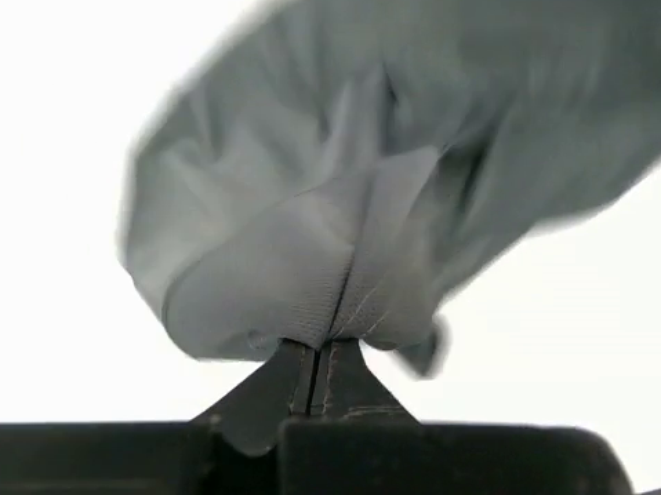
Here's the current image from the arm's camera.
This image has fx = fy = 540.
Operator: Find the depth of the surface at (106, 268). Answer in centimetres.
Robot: 33.7 centimetres
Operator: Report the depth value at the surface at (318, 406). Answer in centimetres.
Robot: 8.6 centimetres
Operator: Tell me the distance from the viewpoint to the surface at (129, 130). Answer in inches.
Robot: 12.8 inches
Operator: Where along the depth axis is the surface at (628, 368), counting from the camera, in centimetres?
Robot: 34.6 centimetres
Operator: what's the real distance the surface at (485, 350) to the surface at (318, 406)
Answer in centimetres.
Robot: 28.0 centimetres
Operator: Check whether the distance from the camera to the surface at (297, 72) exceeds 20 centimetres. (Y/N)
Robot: Y
